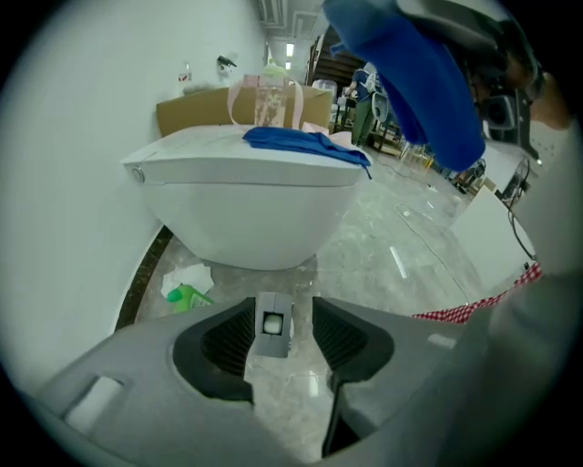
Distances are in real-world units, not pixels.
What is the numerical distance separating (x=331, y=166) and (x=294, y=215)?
0.445ft

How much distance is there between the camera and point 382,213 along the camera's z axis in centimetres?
92.5

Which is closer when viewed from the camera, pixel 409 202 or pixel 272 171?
pixel 272 171

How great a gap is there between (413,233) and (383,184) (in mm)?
715

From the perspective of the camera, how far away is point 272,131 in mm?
291

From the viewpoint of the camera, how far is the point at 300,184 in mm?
252

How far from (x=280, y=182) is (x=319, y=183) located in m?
0.07

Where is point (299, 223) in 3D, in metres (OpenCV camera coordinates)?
(0.031, -0.021, 0.340)

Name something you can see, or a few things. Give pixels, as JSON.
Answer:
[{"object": "pink-strapped bottle", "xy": [264, 100]}]

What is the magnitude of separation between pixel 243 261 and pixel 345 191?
0.44 meters

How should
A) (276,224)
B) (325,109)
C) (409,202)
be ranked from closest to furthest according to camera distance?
(276,224) → (325,109) → (409,202)

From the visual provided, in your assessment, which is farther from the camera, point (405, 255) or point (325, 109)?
point (405, 255)

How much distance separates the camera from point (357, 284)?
1.859ft

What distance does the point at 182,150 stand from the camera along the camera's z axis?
0.23 m

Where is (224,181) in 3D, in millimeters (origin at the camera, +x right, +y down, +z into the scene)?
(-121, -96, 247)

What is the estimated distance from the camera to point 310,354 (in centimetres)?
38.4

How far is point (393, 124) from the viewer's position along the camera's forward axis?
233.1 centimetres

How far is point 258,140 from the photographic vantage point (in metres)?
0.27
